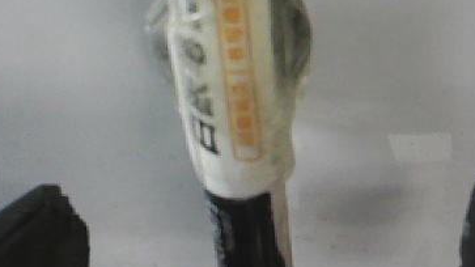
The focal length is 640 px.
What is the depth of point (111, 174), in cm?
14.4
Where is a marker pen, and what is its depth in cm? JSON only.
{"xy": [229, 25], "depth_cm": 9.7}
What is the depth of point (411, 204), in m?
0.155
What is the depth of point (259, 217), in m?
0.116
